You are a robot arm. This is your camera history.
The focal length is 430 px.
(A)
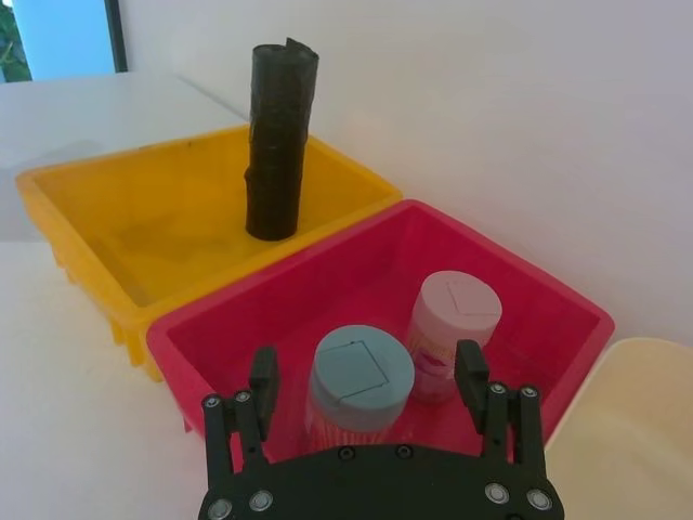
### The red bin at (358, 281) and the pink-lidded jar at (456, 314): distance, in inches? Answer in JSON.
{"answer_in": 4.6}

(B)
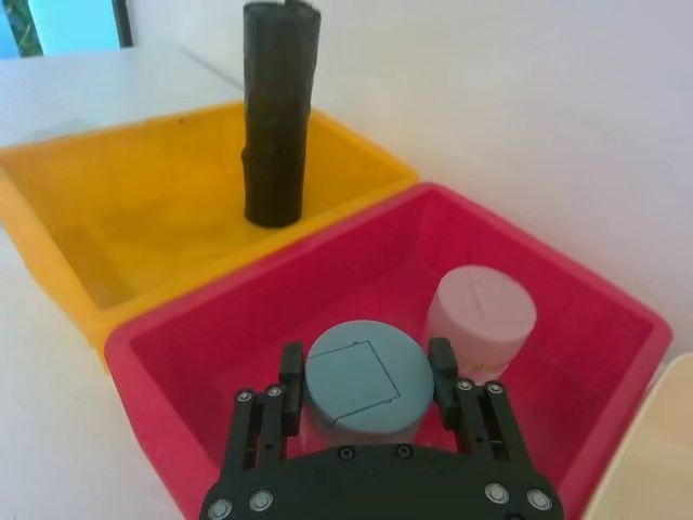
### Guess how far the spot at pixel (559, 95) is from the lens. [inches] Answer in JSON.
{"answer_in": 10.7}

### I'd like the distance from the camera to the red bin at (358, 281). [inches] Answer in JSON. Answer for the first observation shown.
{"answer_in": 13.5}

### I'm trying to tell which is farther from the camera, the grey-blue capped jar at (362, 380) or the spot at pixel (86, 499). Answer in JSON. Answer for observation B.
{"answer": "spot at pixel (86, 499)"}

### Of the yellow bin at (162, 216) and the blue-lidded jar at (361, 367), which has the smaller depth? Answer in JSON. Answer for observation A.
{"answer": "blue-lidded jar"}

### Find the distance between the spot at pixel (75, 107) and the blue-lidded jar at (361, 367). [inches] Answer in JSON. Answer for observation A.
{"answer_in": 21.7}

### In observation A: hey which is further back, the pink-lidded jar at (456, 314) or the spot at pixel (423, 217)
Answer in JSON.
{"answer": "spot at pixel (423, 217)"}

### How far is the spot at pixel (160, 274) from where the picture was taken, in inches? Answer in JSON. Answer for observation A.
{"answer_in": 13.5}

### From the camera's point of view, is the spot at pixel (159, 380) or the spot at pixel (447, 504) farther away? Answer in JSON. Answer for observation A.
{"answer": "spot at pixel (159, 380)"}

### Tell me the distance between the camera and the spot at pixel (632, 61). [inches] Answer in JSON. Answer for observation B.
{"answer_in": 9.3}

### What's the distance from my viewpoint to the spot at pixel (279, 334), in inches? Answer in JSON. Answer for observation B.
{"answer_in": 10.4}

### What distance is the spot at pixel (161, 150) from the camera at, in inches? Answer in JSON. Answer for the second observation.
{"answer_in": 13.1}

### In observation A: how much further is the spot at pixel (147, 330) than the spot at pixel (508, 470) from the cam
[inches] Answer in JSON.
{"answer_in": 4.4}

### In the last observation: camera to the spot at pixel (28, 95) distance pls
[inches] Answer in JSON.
{"answer_in": 17.9}

